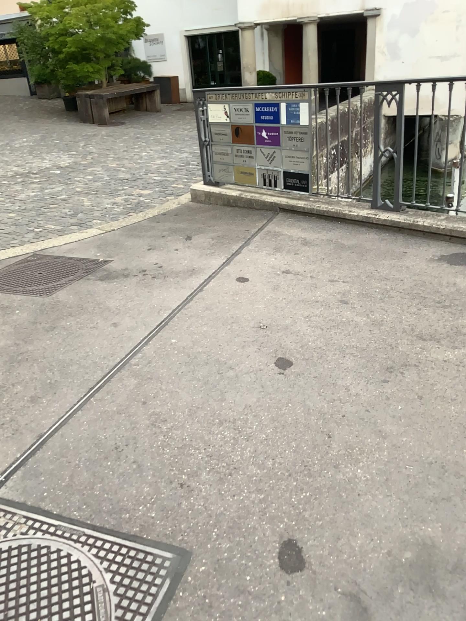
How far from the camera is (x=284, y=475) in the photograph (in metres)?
1.87

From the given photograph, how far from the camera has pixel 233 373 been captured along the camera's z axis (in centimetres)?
250

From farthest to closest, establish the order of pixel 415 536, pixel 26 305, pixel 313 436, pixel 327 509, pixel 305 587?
pixel 26 305
pixel 313 436
pixel 327 509
pixel 415 536
pixel 305 587

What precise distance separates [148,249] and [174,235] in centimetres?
39

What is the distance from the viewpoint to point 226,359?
8.63ft

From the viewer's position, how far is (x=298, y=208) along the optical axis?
4984 mm

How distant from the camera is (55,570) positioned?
5.17 ft

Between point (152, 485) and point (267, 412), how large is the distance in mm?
585

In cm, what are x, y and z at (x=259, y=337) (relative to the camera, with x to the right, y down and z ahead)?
(14, 15, 280)

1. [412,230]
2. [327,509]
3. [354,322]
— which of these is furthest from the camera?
[412,230]

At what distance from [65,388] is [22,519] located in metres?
0.79

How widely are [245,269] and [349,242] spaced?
0.95 meters

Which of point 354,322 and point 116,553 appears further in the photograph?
point 354,322

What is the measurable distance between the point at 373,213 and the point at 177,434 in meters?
3.00

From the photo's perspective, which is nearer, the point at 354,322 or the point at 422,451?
the point at 422,451

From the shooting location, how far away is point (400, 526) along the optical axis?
162cm

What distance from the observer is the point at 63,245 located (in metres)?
4.74

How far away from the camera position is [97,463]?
1.99 meters

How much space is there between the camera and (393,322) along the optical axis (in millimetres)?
2820

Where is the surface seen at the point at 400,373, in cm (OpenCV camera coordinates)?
(77, 30, 238)

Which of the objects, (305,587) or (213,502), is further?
(213,502)

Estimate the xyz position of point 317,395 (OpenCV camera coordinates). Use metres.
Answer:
(0.37, 0.38, 2.29)

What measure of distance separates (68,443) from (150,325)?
1.04 m
